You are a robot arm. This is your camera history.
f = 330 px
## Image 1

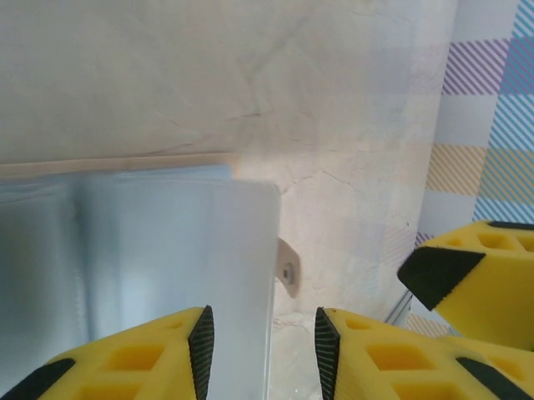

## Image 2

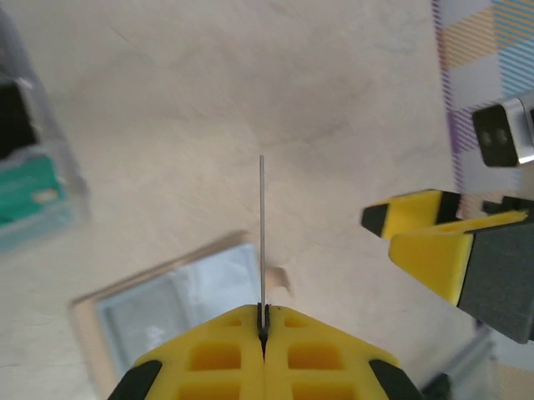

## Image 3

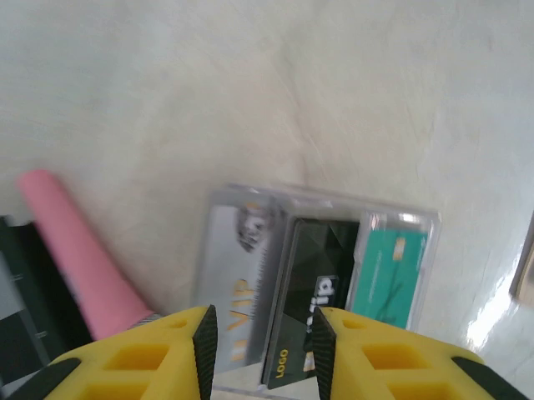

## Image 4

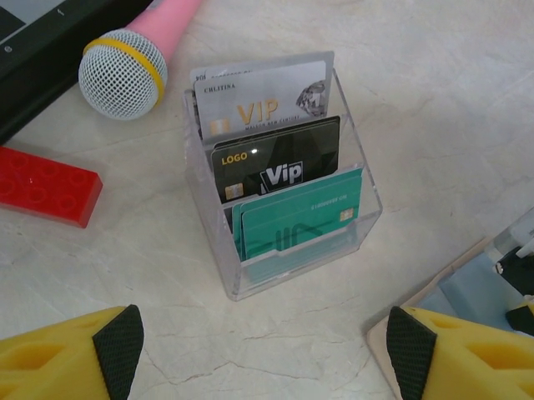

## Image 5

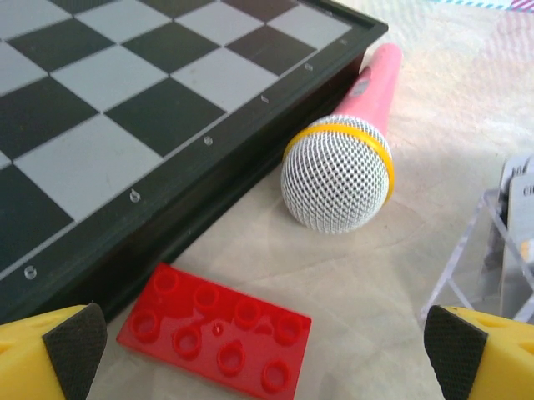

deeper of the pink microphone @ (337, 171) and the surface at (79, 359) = The pink microphone @ (337, 171)
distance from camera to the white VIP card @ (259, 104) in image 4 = 0.196 metres
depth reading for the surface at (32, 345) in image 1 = 0.093 metres
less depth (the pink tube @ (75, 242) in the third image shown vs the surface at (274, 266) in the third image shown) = The surface at (274, 266) in the third image shown
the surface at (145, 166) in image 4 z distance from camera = 0.226 metres
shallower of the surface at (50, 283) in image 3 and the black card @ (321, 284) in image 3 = The black card @ (321, 284) in image 3
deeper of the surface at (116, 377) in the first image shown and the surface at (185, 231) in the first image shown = The surface at (185, 231) in the first image shown
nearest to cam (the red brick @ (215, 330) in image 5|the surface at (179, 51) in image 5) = The red brick @ (215, 330) in image 5
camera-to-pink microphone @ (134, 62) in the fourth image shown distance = 0.194 metres
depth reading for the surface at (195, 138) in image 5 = 0.140 metres
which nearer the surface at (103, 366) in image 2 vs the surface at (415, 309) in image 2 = The surface at (103, 366) in image 2
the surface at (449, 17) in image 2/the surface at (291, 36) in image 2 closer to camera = The surface at (291, 36) in image 2
